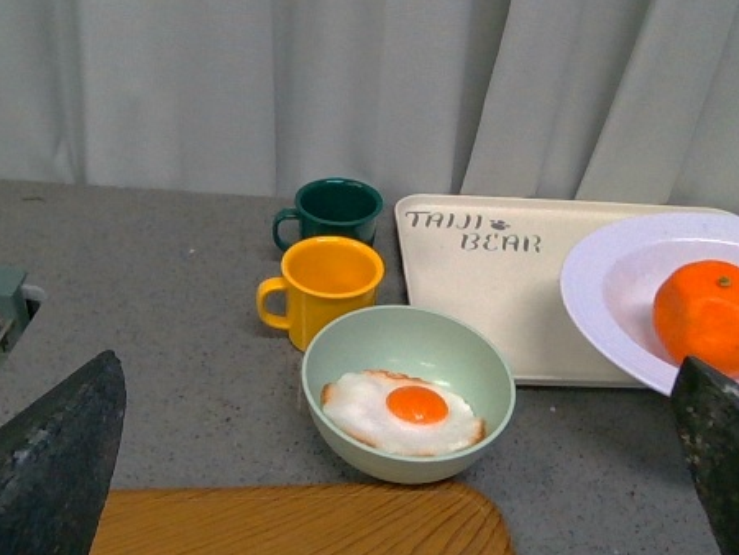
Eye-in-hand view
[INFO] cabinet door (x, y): no cabinet door in this image
[INFO] measured depth of the plate near x=629, y=304 (mm): 500
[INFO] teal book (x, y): not found
[INFO] more distant: point x=656, y=363 or point x=125, y=15: point x=125, y=15
